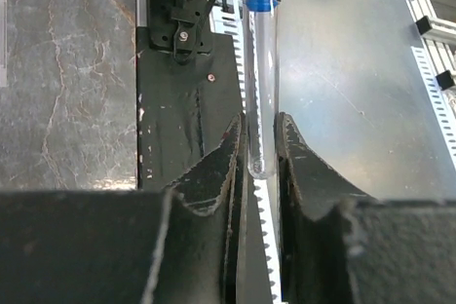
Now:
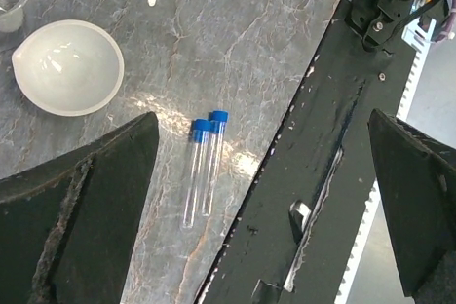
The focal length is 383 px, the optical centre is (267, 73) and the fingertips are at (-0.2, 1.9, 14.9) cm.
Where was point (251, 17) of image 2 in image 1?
[50, 100]
